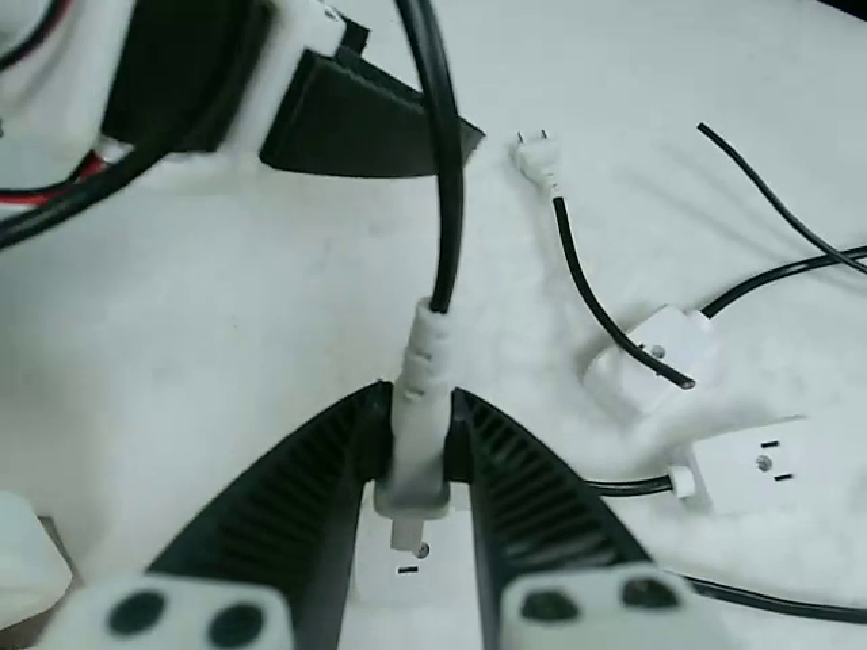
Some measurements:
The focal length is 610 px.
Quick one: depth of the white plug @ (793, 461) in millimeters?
237 mm
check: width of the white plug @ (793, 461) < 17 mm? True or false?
false
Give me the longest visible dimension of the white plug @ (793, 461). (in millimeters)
74 mm
